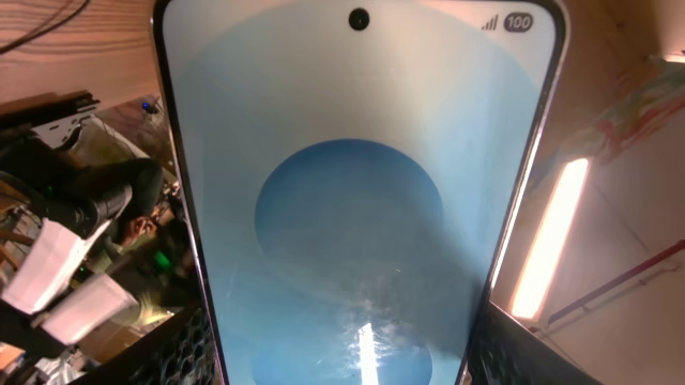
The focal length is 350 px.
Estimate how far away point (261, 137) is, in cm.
6.9
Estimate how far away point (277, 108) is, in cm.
6.6
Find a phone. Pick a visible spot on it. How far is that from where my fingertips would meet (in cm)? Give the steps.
Where the fingertips would meet: at (339, 316), depth ≈ 9.5 cm
Phone: at (355, 107), depth ≈ 6.6 cm
Forward = object depth − fingertip depth = 6.6 − 9.5 = -2.9 cm
Right of the fingertips ≈ 0.3 cm
Down from the fingertips ≈ -5.0 cm
Distance = √(forward² + right² + down²) = √((-2.9)² + 0.3² + (-5.0)²) = 5.8 cm
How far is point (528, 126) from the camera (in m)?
0.066
